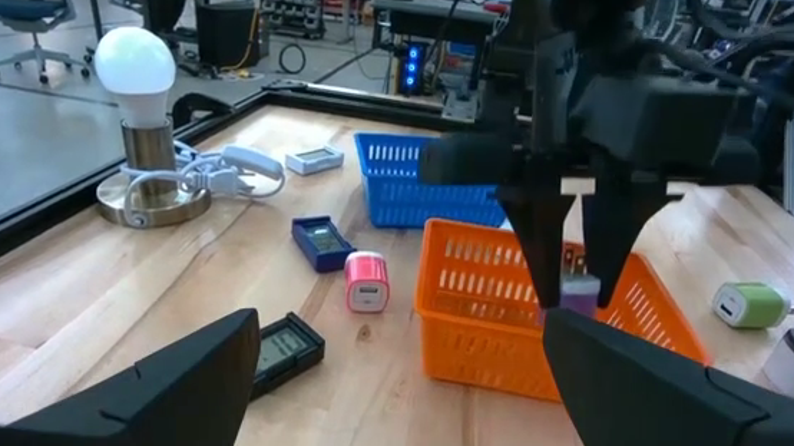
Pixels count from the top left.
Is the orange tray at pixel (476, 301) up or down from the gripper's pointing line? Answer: down
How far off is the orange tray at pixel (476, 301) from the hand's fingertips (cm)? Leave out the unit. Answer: 23.7
